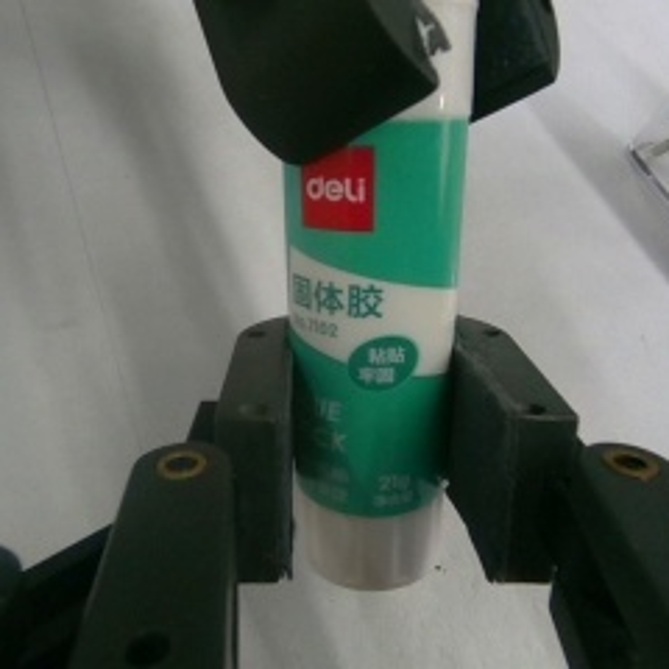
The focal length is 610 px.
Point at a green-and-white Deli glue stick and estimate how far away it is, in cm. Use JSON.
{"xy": [374, 199], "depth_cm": 7.7}
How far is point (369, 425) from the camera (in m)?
0.087
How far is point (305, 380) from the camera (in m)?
0.090
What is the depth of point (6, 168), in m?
0.167
